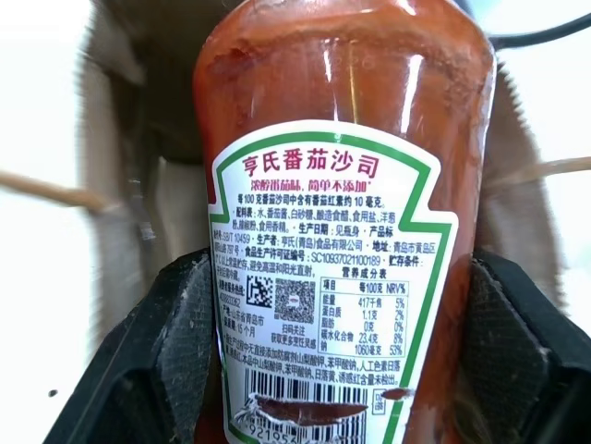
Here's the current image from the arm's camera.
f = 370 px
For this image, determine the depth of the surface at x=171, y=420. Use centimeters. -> 6.3 cm
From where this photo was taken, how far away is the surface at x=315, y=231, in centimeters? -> 6.4 cm
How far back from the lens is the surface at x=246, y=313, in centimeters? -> 7.2 cm
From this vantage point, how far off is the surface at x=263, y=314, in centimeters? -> 6.9 cm
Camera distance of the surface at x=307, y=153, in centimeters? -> 6.4 cm
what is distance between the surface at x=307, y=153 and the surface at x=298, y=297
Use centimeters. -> 2.6 cm
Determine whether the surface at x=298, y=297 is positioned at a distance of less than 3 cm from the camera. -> nope
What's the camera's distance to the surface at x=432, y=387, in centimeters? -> 7.2 cm
